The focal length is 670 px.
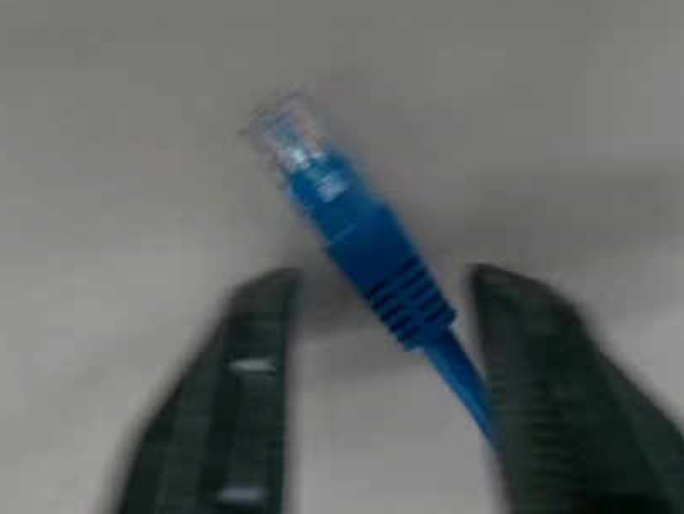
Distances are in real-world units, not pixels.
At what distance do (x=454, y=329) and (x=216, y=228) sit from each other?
1.54 inches

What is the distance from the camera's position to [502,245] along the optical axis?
0.105 metres

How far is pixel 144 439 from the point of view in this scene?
69 mm

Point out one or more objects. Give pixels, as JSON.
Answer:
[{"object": "blue cable", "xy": [364, 253]}]

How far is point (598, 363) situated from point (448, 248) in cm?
3.3

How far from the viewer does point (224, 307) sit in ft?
0.300

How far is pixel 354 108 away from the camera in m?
0.099

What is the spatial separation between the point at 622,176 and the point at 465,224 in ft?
0.087

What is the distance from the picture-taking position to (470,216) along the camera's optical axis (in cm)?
10.4

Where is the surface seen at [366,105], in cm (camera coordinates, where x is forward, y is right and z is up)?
(9.9, 0.4, 2.3)

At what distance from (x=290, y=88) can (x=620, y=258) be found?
0.059 m

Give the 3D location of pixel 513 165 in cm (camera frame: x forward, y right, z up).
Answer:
(10.3, 2.6, 1.4)

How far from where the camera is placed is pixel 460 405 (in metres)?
0.097

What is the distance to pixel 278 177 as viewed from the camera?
0.100m

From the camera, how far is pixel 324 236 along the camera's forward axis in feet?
0.298
